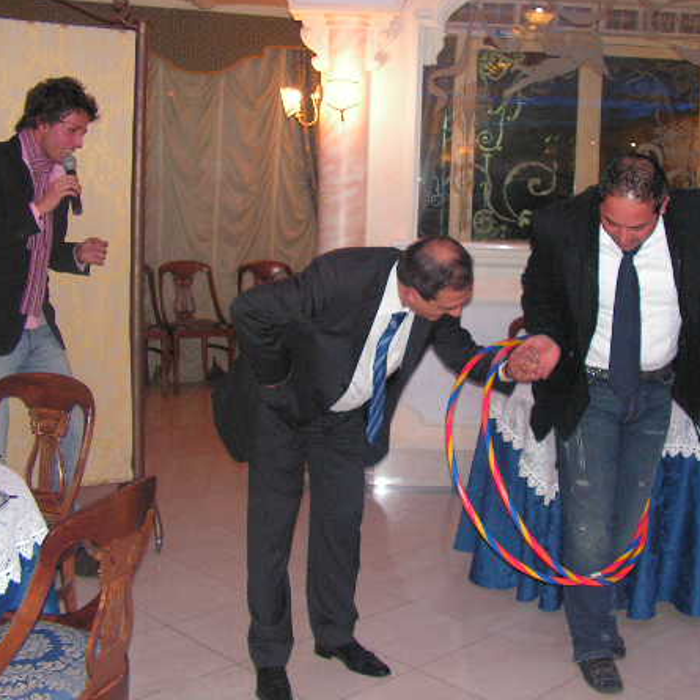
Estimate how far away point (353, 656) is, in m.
3.313
